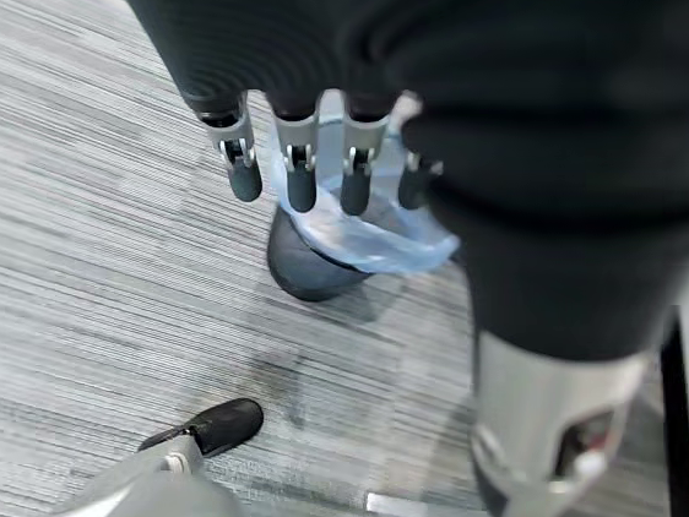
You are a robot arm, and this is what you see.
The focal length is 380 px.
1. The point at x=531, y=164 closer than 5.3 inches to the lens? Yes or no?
Yes.
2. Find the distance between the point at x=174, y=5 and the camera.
2.9 inches.
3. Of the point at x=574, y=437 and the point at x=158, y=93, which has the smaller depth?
The point at x=574, y=437.
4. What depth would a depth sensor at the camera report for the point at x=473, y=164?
2.8 inches.
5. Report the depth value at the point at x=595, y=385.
3.0 inches.
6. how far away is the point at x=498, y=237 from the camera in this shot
2.8 inches.
